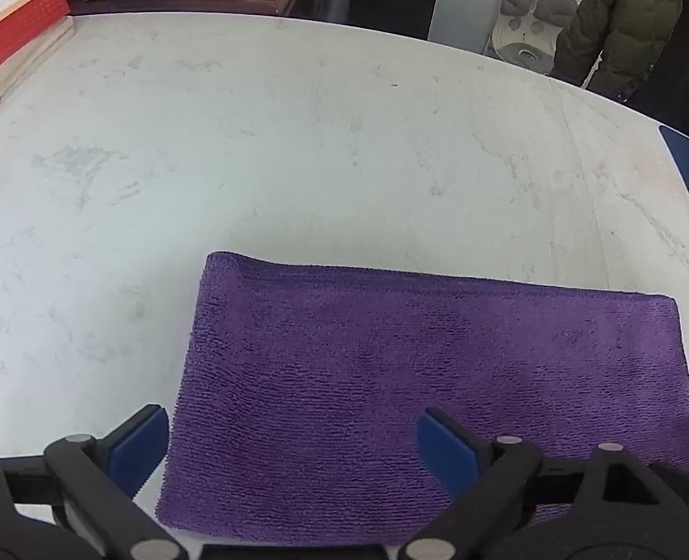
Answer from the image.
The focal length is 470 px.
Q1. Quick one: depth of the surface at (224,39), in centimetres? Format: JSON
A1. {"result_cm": 44.3}

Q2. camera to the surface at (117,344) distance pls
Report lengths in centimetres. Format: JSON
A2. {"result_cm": 24.6}

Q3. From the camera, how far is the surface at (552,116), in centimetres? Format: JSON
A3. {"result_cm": 42.8}

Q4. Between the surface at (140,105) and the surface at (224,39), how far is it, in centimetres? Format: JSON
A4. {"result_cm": 13.5}

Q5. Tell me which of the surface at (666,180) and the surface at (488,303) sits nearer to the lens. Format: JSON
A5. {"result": "surface at (488,303)"}

